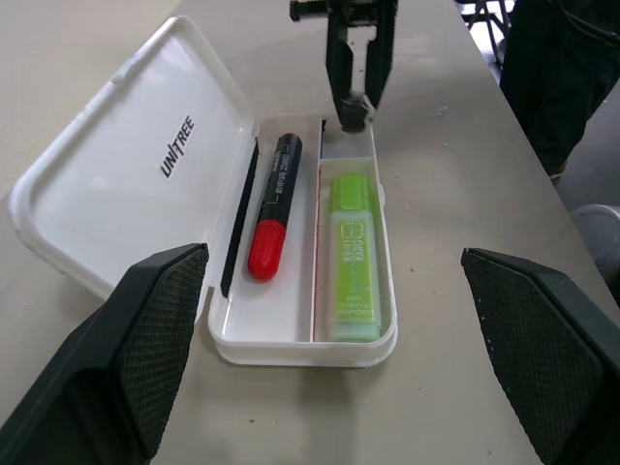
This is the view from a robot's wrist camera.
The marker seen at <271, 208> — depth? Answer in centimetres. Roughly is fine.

22 cm.

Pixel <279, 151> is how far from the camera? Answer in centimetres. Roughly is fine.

25 cm.

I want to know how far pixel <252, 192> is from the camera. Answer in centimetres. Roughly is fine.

24 cm.

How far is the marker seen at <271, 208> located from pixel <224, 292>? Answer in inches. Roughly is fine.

2 in.

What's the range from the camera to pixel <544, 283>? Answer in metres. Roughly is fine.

0.07 m.

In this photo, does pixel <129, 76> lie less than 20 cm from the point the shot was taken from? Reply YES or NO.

YES.

